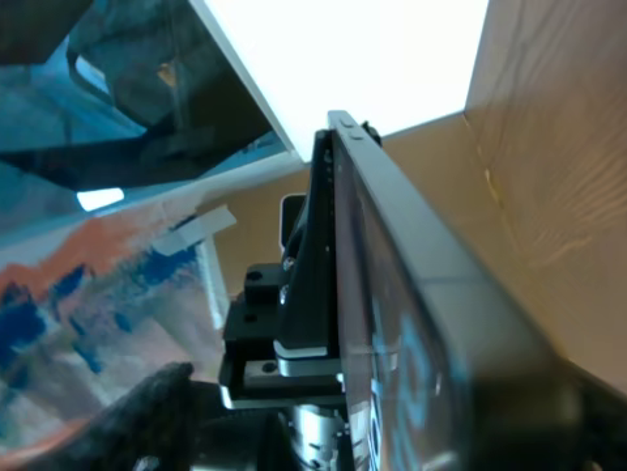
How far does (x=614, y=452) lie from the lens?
58 mm

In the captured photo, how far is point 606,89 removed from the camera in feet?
1.232

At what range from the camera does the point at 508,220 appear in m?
0.786

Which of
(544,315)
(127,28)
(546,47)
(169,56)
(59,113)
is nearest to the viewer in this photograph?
(546,47)

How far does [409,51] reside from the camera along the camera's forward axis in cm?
64.5

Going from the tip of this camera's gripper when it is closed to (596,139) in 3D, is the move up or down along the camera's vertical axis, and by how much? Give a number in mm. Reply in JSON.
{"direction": "up", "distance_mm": 133}

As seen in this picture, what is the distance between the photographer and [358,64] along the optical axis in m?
0.657

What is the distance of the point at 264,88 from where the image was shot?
0.680m

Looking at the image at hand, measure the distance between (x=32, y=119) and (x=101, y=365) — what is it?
1.661 feet

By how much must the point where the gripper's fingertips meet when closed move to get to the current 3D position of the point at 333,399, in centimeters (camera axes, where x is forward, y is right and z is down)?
(7.2, 0.3, 3.0)

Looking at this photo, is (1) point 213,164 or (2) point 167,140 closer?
(2) point 167,140

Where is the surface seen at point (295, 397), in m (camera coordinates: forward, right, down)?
(0.168, -0.007, 0.064)

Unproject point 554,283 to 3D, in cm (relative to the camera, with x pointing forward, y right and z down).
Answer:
(64.7, 38.1, 7.5)

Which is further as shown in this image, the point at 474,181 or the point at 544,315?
the point at 474,181

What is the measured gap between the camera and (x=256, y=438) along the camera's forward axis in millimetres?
221

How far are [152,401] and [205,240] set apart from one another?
863 mm

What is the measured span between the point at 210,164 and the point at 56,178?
296 mm

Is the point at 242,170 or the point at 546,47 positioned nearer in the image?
the point at 546,47

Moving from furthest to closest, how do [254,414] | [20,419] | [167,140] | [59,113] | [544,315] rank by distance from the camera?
[20,419] > [167,140] > [544,315] > [59,113] > [254,414]

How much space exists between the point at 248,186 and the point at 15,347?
0.620m

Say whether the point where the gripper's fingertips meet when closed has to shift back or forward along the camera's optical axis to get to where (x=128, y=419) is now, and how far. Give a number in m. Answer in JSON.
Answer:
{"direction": "back", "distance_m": 0.020}

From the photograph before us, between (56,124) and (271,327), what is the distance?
685mm

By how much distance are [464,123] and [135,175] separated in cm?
69.3

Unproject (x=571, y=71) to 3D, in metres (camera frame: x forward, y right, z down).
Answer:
(0.424, 0.270, -0.172)

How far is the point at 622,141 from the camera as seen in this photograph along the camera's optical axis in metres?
0.377

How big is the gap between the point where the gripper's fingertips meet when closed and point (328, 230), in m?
0.069

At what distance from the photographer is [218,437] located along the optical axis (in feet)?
0.737
